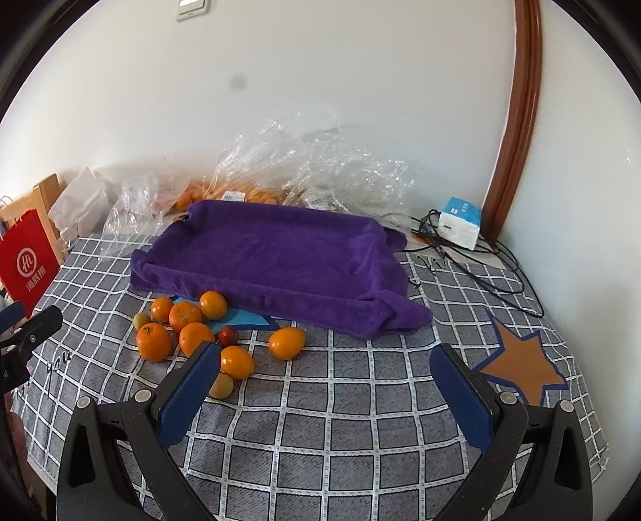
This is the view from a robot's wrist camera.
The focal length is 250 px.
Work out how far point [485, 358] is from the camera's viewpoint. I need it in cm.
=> 24 cm
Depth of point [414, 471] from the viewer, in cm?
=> 15 cm
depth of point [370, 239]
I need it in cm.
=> 37 cm
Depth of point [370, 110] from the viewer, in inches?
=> 17 in
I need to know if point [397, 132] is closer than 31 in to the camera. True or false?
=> True
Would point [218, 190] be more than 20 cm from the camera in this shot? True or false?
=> True
